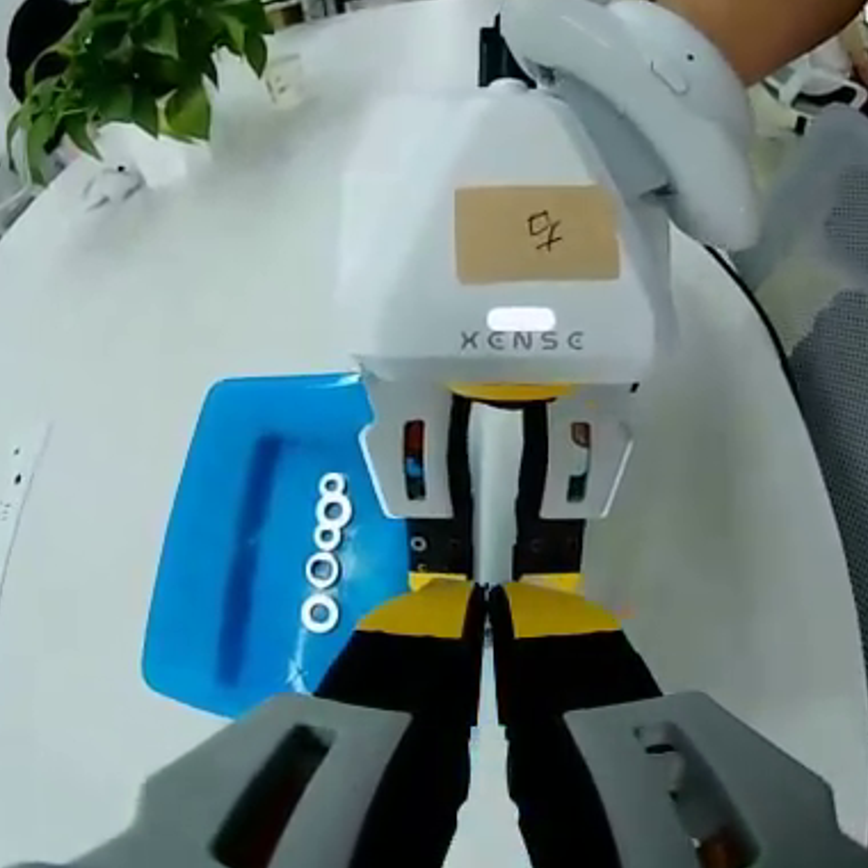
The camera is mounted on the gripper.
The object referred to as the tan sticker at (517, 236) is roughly 1.0 in long.
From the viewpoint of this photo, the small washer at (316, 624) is 7.8 in away.
